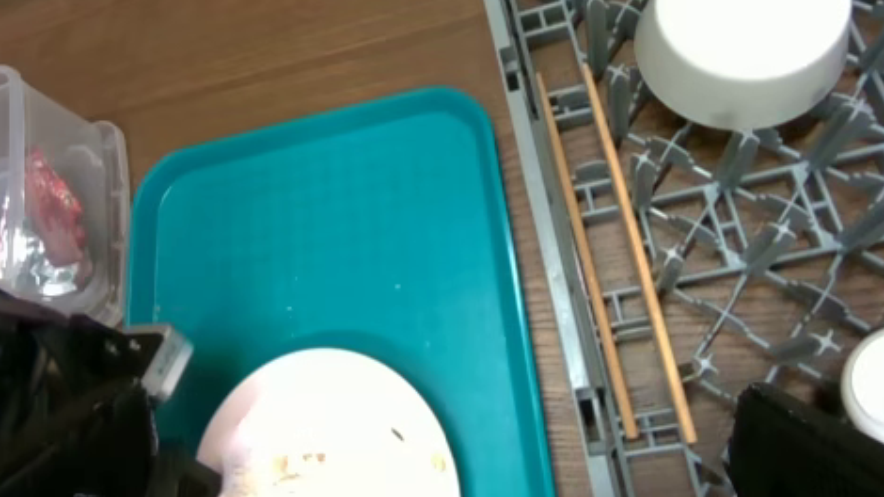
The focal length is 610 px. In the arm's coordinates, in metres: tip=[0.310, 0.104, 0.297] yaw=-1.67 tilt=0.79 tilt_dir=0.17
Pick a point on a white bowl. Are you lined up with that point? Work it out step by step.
White bowl: at (740, 36)
Going straight down, the gripper lands at: (567, 402)
Error right in the image ≈ 0.107 m
Error up in the image ≈ 0.187 m
Image right, in the arm's axes = (cos(yaw), sin(yaw)) = (cos(-1.67), sin(-1.67)) = (-0.099, -0.995)
Image up, in the arm's axes = (-sin(yaw), cos(yaw)) = (0.995, -0.099)
Move = error right * image right + error up * image up = 0.107 * (-0.099, -0.995) + 0.187 * (0.995, -0.099) = (0.175, -0.125) m
New position = tip + move = (0.310, 0.104) + (0.175, -0.125) = (0.485, -0.021) m
Length of the move = sqrt(0.175^2 + (-0.125)^2) = 0.215 m
Lined up (within 0.02 m)? 0.215 >= 0.02, so no
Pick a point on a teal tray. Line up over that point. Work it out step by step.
Teal tray: at (322, 240)
Going straight down, the gripper lands at: (567, 402)
Error right in the image ≈ -0.174 m
Error up in the image ≈ 0.113 m
Image right, in the arm's axes = (cos(yaw), sin(yaw)) = (cos(-1.67), sin(-1.67)) = (-0.099, -0.995)
Image up, in the arm's axes = (-sin(yaw), cos(yaw)) = (0.995, -0.099)
Move = error right * image right + error up * image up = -0.174 * (-0.099, -0.995) + 0.113 * (0.995, -0.099) = (0.130, 0.162) m
New position = tip + move = (0.310, 0.104) + (0.130, 0.162) = (0.440, 0.266) m
Length of the move = sqrt(0.130^2 + 0.162^2) = 0.208 m
Lined up before the move (within 0.02 m)? 0.208 >= 0.02, so no
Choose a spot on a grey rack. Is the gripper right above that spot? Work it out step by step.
Grey rack: at (849, 221)
Going straight down, the gripper lands at: (567, 402)
Error right in the image ≈ 0.169 m
Error up in the image ≈ 0.102 m
Image right, in the arm's axes = (cos(yaw), sin(yaw)) = (cos(-1.67), sin(-1.67)) = (-0.099, -0.995)
Image up, in the arm's axes = (-sin(yaw), cos(yaw)) = (0.995, -0.099)
Move = error right * image right + error up * image up = 0.169 * (-0.099, -0.995) + 0.102 * (0.995, -0.099) = (0.085, -0.178) m
New position = tip + move = (0.310, 0.104) + (0.085, -0.178) = (0.395, -0.074) m
Length of the move = sqrt(0.085^2 + (-0.178)^2) = 0.197 m
Lined up (within 0.02 m)? 0.197 >= 0.02, so no
